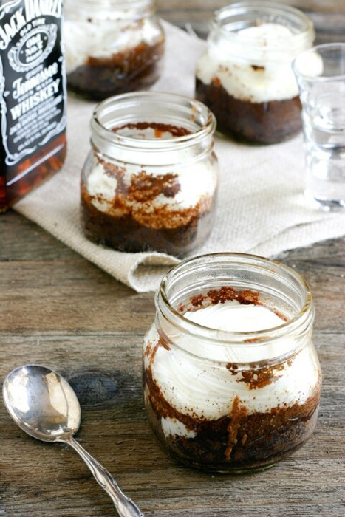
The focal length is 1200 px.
What distance is the jar rim at pixel (x=228, y=334) from the camera at?
A: 1.83 m
B: 1.00 m
C: 0.55 m
C: 0.55 m
Distance of the white cream swirl at pixel (x=218, y=379) from the lens?
A: 0.56 m
B: 2.26 m
C: 1.42 m
D: 0.89 m
A: 0.56 m
Any idea how far the spoon bowl at pixel (x=41, y=402) is from the jar rim at pixel (x=228, y=334)?
A: 0.12 m
B: 0.36 m
C: 0.62 m
D: 0.20 m
A: 0.12 m
In this picture, how far from the camera is the spoon bowl at pixel (x=41, y=402)?
A: 0.39 m
B: 0.61 m
B: 0.61 m
Distance of the glass mason jar at pixel (x=232, y=363) from the lens?
A: 0.55 m
B: 0.87 m
C: 1.38 m
A: 0.55 m
the spot at (x=172, y=346) or the spot at (x=63, y=346) nearer to camera
A: the spot at (x=63, y=346)
B: the spot at (x=172, y=346)
B: the spot at (x=172, y=346)
Estimate depth: the spot at (x=173, y=333).
A: 0.57 m
B: 0.28 m
A: 0.57 m
Work out how far the spot at (x=227, y=323) is from the camera's viewpoint.
A: 0.30 m
B: 0.08 m
C: 0.15 m
D: 0.60 m
D: 0.60 m
